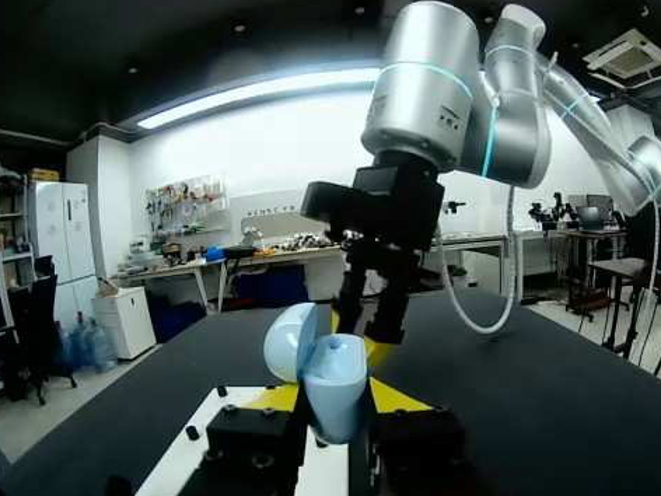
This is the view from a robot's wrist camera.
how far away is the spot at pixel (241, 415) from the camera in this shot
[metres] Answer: ~0.082 m
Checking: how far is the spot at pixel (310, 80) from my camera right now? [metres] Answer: ~2.599 m
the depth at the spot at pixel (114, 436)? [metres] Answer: ~0.202 m
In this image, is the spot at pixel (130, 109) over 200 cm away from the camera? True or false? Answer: true
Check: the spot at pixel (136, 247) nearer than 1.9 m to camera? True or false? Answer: false
